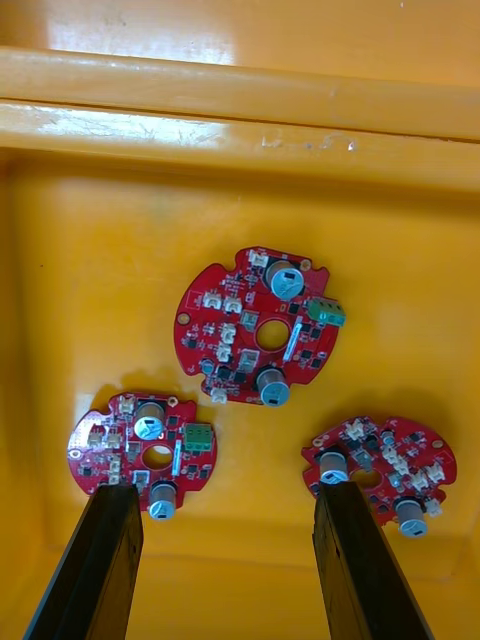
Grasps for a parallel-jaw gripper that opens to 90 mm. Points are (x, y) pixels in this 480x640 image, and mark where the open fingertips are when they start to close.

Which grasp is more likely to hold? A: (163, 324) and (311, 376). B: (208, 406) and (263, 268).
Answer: A

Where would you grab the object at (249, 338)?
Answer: [[165, 308], [300, 386]]

